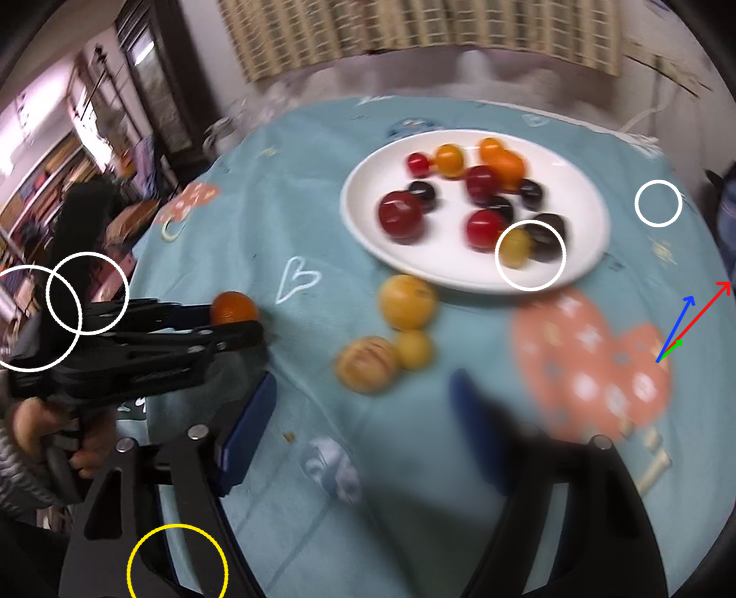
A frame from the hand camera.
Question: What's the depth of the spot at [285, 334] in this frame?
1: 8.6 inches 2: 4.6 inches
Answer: 1

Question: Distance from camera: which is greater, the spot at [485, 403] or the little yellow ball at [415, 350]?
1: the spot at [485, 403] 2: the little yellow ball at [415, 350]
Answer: 2

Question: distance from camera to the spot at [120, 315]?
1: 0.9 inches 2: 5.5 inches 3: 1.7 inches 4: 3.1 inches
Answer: 2

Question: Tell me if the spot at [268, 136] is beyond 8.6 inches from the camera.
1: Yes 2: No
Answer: 1

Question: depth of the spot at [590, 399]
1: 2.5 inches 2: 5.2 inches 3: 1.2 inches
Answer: 2

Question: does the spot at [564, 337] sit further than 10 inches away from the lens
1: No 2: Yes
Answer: 1

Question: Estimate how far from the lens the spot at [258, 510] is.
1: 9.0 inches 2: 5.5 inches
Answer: 2

